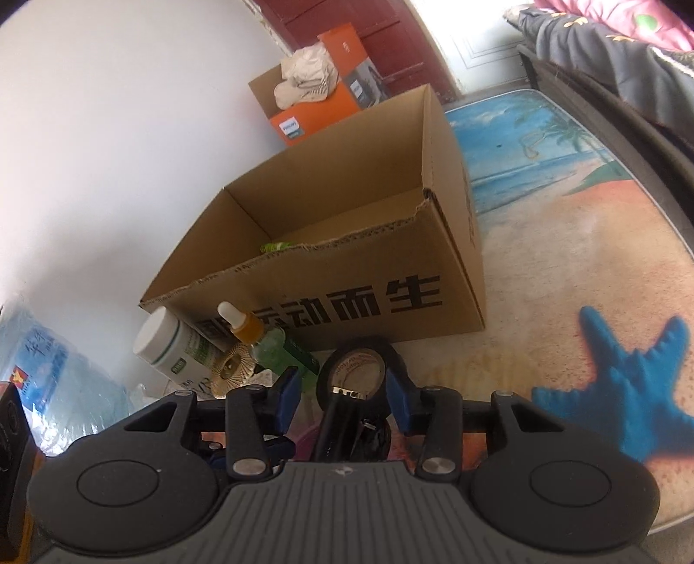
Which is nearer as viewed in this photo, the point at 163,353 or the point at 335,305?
the point at 335,305

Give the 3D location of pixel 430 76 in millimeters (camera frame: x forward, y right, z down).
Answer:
(1526, 497, -1280)

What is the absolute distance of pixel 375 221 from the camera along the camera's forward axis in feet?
1.170

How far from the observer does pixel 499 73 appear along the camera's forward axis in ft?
4.527

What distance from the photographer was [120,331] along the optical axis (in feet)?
2.514

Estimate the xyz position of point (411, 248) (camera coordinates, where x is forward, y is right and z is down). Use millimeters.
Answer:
(154, 32, -23)

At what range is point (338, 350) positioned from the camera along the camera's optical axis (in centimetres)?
23.9

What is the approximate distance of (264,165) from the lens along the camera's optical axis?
14.67 inches

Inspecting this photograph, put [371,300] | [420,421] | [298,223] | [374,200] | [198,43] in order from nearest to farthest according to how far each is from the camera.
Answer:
[420,421]
[371,300]
[374,200]
[298,223]
[198,43]

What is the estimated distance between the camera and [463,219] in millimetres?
197

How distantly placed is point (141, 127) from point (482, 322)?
3.907 ft

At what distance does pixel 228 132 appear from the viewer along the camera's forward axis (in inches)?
46.61

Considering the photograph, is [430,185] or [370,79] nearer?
[430,185]

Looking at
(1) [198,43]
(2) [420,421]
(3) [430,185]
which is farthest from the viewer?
(1) [198,43]

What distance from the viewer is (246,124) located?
1.267 meters

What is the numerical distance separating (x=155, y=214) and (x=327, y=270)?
0.976 metres

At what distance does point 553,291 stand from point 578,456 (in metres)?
0.166

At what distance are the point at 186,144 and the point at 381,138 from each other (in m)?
1.023

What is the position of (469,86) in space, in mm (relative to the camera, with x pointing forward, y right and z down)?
(1508, 725, -1229)

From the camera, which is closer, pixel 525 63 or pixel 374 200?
pixel 374 200

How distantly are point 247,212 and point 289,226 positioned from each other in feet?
0.210

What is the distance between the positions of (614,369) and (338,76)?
4.125 ft

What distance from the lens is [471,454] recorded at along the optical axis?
0.474 feet
